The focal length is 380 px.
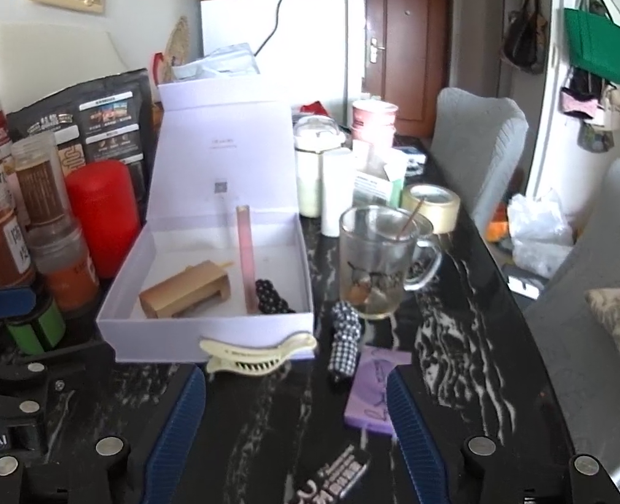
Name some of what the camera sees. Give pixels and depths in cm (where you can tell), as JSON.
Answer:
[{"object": "checked scrunchie", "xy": [343, 343], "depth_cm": 36.1}, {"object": "black label strip", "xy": [310, 502], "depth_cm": 22.9}, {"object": "open white box", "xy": [205, 329], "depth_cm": 34.7}, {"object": "purple palette", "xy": [378, 391]}, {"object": "glass mug", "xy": [375, 268]}, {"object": "gold carton", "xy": [184, 290], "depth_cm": 40.7}]

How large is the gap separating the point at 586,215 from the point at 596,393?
2018 millimetres

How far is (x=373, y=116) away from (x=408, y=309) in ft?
1.206

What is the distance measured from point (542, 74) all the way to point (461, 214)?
171.0cm

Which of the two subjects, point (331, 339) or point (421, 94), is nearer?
point (331, 339)

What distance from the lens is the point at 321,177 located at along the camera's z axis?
0.590m

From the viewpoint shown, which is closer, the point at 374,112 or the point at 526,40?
the point at 374,112

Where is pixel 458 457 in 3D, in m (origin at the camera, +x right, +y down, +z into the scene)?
(0.034, 0.045, 0.070)

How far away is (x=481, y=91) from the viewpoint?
9.578ft

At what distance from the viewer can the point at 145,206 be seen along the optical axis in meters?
0.574

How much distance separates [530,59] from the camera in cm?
172.0

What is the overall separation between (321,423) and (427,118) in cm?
410.9

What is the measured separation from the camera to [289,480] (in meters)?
0.261

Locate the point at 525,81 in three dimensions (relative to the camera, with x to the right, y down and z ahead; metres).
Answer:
(1.351, -1.081, 1.921)

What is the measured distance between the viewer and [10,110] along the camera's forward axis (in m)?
0.429

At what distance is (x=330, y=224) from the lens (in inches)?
23.17

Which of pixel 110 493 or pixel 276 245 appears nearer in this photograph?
pixel 110 493

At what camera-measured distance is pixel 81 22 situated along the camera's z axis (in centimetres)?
57.4
